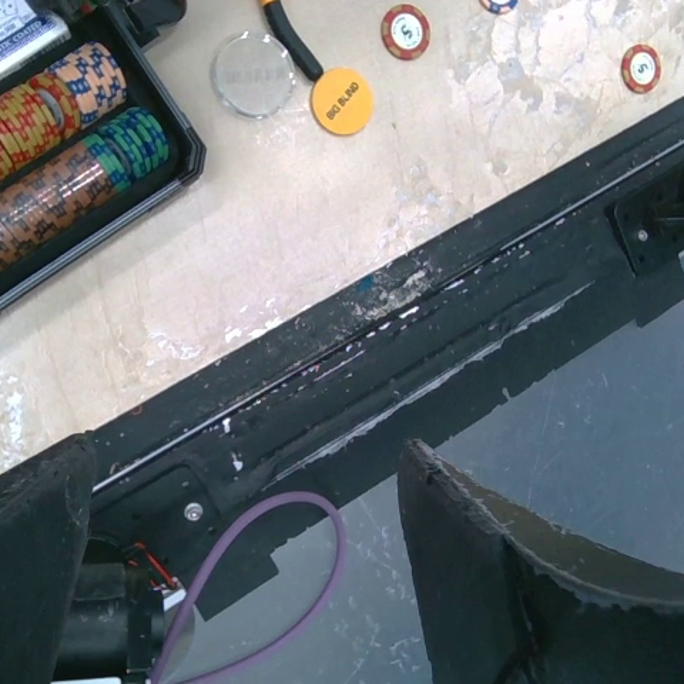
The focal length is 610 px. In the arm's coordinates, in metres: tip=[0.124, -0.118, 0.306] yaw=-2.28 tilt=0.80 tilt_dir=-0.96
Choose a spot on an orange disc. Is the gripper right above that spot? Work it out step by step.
Orange disc: at (341, 100)
Going straight down, the gripper lands at: (158, 352)
Error right in the image ≈ 0.133 m
Error up in the image ≈ 0.187 m
Image right, in the arm's axes = (cos(yaw), sin(yaw)) = (cos(-2.28), sin(-2.28)) = (-0.651, -0.759)
Image up, in the arm's axes = (-sin(yaw), cos(yaw)) = (0.759, -0.651)
Move = error right × image right + error up × image up = 0.133 × (-0.651, -0.759) + 0.187 × (0.759, -0.651) = (0.055, -0.223) m
Target = tip + move = (0.124, -0.118) + (0.055, -0.223) = (0.179, -0.341) m
Length of the move = √(0.055² + (-0.223)²) = 0.230 m
Lined up (within 0.02 m)? 0.230 ≥ 0.02, so no
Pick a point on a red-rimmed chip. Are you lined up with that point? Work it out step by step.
Red-rimmed chip: at (405, 30)
Going straight down, the gripper lands at: (158, 352)
Error right in the image ≈ 0.185 m
Error up in the image ≈ 0.244 m
Image right, in the arm's axes = (cos(yaw), sin(yaw)) = (cos(-2.28), sin(-2.28)) = (-0.651, -0.759)
Image up, in the arm's axes = (-sin(yaw), cos(yaw)) = (0.759, -0.651)
Move = error right × image right + error up × image up = 0.185 × (-0.651, -0.759) + 0.244 × (0.759, -0.651) = (0.065, -0.299) m
Target = tip + move = (0.124, -0.118) + (0.065, -0.299) = (0.189, -0.417) m
Length of the move = √(0.065² + (-0.299)²) = 0.306 m
Lined up (within 0.02 m)? 0.306 ≥ 0.02, so no
